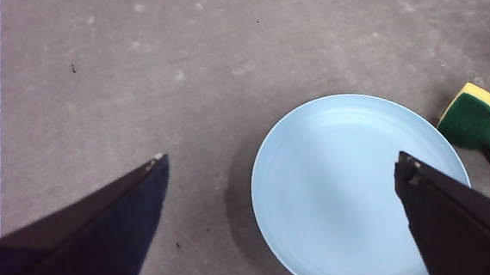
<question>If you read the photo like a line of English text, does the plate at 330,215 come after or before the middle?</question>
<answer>After.</answer>
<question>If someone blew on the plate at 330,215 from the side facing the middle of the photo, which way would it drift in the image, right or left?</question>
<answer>Right.</answer>
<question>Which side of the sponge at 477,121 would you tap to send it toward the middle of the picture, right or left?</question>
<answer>Right.</answer>
